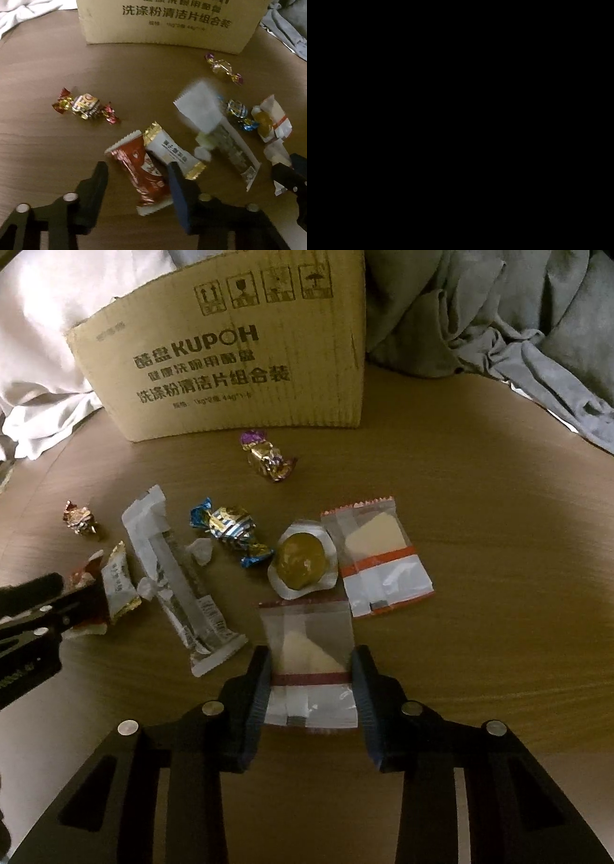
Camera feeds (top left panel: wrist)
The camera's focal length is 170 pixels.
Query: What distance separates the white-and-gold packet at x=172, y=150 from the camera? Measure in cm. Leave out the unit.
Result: 13
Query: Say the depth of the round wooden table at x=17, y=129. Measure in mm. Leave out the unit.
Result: 130
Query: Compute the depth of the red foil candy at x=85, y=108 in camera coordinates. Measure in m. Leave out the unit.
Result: 0.13
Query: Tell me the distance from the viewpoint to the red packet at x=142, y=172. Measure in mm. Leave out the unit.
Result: 117
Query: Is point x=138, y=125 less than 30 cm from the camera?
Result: Yes.
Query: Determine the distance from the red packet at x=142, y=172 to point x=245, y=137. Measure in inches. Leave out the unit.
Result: 5
